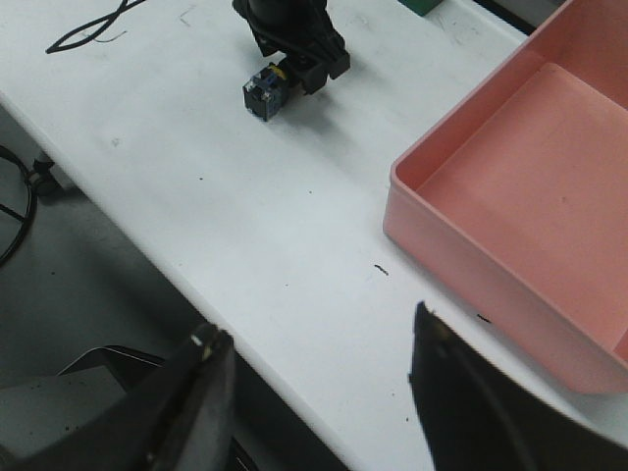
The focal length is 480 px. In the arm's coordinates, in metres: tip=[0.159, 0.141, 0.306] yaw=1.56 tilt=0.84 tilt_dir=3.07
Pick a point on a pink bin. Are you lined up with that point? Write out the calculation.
Pink bin: at (508, 196)
Where the gripper would land, going straight down: (300, 438)
Gap right in the image ≈ 0.203 m
Gap up in the image ≈ 0.213 m
Image right, in the arm's axes = (cos(yaw), sin(yaw)) = (cos(1.56), sin(1.56)) = (0.011, 1.000)
Image up, in the arm's axes = (-sin(yaw), cos(yaw)) = (-1.000, 0.011)
Move = gap right * image right + gap up * image up = 0.203 * (0.011, 1.000) + 0.213 * (-1.000, 0.011) = (-0.211, 0.205) m
Goal = tip + move = (0.159, 0.141) + (-0.211, 0.205) = (-0.052, 0.346) m
Distance to move = sqrt((-0.211)^2 + 0.205^2) = 0.294 m
Lined up (within 0.02 m)? 0.294 >= 0.02, so no
